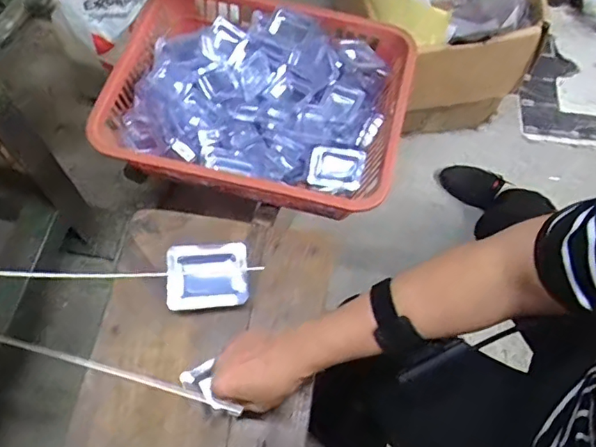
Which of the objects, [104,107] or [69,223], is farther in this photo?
[69,223]

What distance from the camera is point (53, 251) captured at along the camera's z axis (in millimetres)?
1097

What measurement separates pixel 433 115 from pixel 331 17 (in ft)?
1.37

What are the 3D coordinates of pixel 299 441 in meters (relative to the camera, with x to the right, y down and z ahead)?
(0.002, 0.240, 0.582)

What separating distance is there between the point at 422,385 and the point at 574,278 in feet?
0.80

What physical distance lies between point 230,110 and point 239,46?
130mm

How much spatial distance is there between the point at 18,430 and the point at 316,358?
83.1cm

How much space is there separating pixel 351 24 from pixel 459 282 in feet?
2.39

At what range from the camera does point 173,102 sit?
925 millimetres

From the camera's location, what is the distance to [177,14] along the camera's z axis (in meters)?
1.01

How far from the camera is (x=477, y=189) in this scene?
1296 mm

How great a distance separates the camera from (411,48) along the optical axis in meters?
1.00

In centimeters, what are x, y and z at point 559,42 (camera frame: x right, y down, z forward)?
(81.3, -56.2, 164.3)

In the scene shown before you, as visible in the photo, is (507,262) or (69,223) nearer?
(507,262)

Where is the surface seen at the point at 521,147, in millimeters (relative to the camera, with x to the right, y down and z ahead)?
(599, -205, 1420)

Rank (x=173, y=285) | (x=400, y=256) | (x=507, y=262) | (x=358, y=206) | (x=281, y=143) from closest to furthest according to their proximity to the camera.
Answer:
(x=507, y=262)
(x=173, y=285)
(x=358, y=206)
(x=281, y=143)
(x=400, y=256)

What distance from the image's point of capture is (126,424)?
1.863ft

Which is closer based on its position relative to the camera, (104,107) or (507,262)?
(507,262)

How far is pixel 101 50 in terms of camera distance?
3.257 feet

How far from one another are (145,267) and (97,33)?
54.8 cm

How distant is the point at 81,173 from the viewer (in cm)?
127.4

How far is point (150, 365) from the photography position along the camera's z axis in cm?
58.6

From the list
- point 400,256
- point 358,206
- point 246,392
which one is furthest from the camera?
point 400,256
